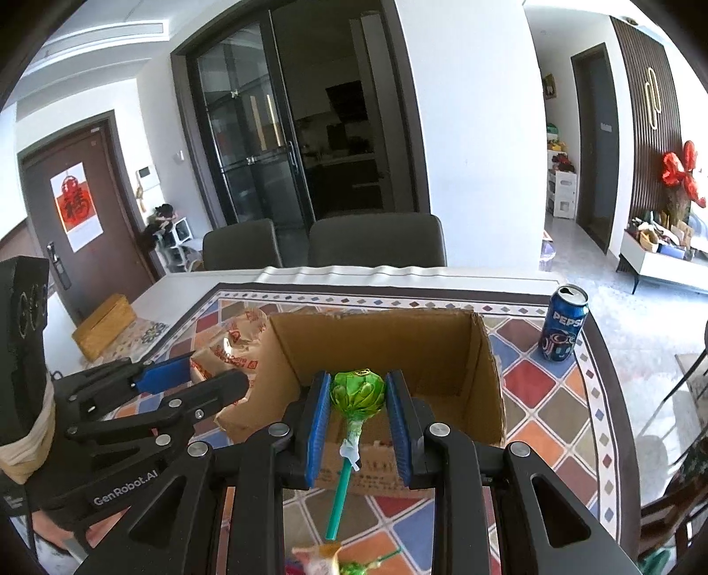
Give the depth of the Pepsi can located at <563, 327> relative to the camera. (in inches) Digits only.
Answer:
11.7
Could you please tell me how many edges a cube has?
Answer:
A cube has twelve edges.
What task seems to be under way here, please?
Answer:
Putting items into a box
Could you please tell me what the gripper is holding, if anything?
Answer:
The gripper is holding a lollipop in a green wrapper.
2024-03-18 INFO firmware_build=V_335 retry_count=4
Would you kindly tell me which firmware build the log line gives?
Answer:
V_335
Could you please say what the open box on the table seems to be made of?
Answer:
Brown cardboard
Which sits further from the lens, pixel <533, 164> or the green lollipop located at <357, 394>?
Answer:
pixel <533, 164>
